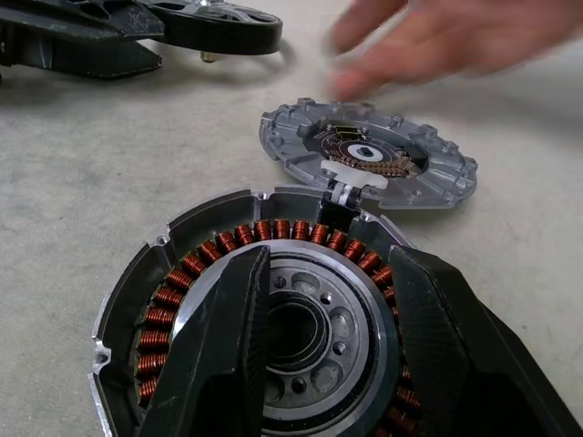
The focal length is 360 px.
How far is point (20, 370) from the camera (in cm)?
10.3
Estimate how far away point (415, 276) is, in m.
0.082
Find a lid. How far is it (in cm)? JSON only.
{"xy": [344, 143], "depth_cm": 16.3}
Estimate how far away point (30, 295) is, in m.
0.117
